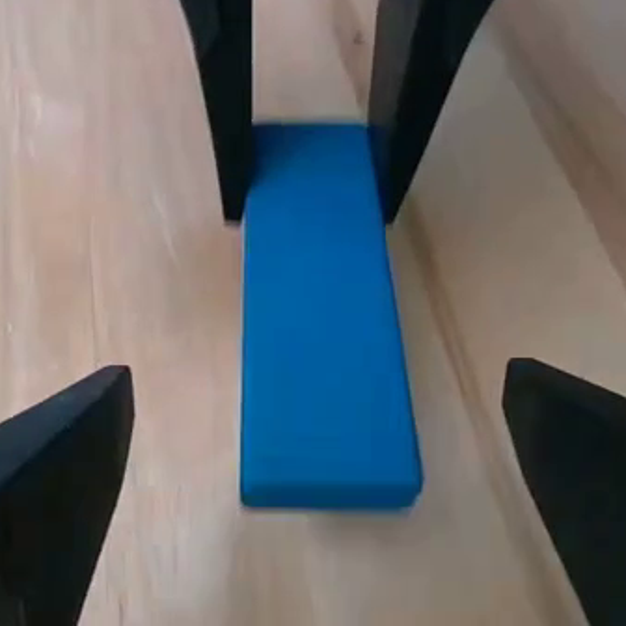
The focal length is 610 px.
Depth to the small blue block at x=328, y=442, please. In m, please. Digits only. 0.099
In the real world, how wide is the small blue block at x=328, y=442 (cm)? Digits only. 2.8
